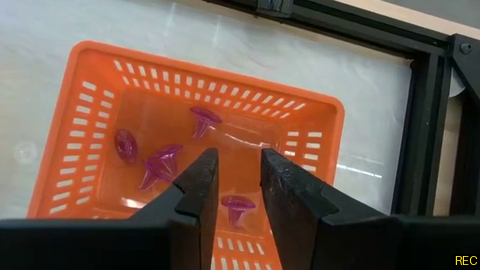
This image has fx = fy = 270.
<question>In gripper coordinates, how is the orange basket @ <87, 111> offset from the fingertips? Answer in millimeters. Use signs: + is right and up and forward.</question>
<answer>(-89, 3, 56)</answer>
